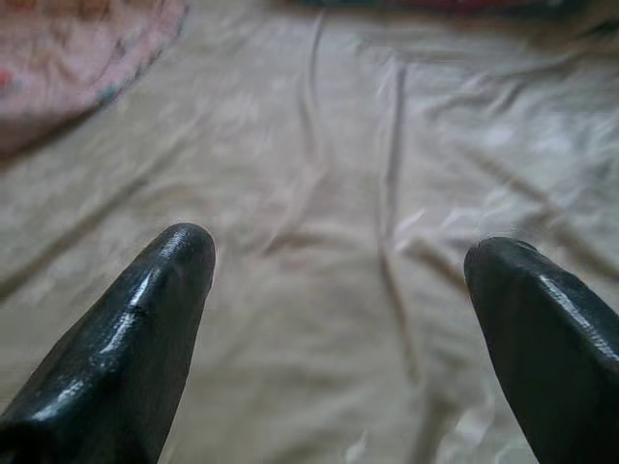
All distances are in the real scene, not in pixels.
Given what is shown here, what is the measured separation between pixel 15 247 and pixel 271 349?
32.7 centimetres

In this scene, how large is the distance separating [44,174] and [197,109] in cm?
23.7

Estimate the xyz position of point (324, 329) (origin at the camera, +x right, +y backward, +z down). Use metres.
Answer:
(0.012, -0.333, 0.084)

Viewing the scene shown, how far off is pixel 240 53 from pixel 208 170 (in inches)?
14.46

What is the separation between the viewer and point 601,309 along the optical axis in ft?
0.210

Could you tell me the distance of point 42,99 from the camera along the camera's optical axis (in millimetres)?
634

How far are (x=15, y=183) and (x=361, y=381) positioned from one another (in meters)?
0.515

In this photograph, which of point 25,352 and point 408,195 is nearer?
point 25,352

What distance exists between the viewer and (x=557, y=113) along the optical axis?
1.786 feet

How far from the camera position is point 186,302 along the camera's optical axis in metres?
0.082

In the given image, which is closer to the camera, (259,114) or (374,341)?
(374,341)

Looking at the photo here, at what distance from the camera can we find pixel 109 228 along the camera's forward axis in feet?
1.455

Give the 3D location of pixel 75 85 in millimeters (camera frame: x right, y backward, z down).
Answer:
(-398, -650, -249)

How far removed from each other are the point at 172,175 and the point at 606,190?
0.517m

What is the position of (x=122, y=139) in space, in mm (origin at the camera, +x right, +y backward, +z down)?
(-279, -570, -137)

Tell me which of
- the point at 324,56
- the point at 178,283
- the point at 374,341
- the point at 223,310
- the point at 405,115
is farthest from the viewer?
the point at 324,56

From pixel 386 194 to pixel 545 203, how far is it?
17.1 cm

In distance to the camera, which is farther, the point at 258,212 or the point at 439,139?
the point at 439,139

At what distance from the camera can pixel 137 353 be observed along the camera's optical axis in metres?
0.060

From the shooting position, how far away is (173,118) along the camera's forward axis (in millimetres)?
602

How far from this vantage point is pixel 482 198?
42.9 cm

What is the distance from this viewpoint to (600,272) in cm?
35.4

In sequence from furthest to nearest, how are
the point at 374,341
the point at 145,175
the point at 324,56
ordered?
the point at 324,56 > the point at 145,175 > the point at 374,341
